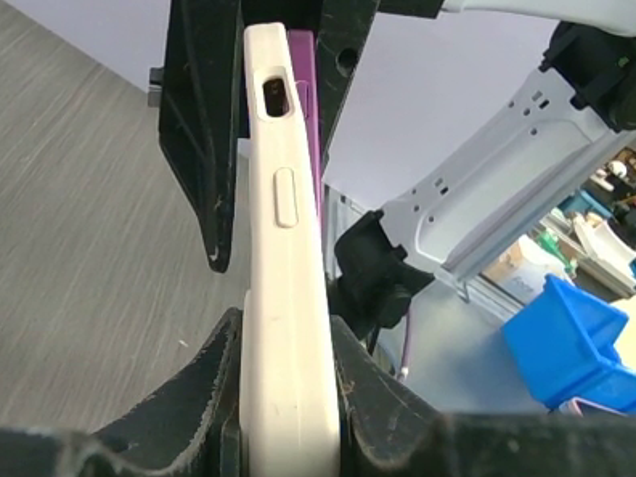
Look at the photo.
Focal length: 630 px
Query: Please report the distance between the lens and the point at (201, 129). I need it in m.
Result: 0.247
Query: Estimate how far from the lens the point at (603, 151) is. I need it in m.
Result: 0.830
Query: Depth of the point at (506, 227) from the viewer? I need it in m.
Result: 0.899
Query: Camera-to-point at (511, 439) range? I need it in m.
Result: 0.034
